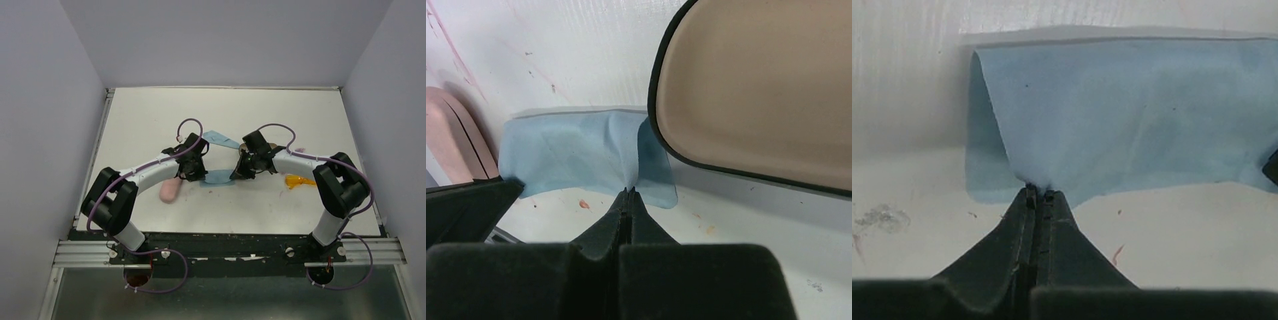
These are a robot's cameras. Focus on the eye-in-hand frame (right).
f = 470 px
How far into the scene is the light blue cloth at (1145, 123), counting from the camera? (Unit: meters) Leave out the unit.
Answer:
0.168
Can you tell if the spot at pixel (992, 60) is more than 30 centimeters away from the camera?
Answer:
No.
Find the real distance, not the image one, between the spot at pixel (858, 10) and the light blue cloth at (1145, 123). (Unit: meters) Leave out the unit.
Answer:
0.099
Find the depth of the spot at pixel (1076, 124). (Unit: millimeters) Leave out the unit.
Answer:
152
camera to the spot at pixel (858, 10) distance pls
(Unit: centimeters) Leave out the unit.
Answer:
13.2
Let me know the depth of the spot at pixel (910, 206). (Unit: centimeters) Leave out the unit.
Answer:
17.2
